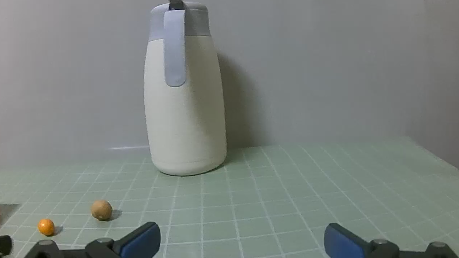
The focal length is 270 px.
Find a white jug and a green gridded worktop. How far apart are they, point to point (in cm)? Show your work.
White jug: pixel (185, 97), depth ≈ 37.4 cm
Green gridded worktop: pixel (286, 199), depth ≈ 34.3 cm
Offset in the image plane ≈ 19.8 cm
Depth offset = 37.4 - 34.3 = 3.1 cm
Straight-line distance = √(offset in the image plane² + depth offset²) = √(19.8² + 3.1²) = 20.0 cm
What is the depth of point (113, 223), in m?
0.30
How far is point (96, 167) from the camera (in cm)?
46.7
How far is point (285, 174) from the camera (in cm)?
41.4
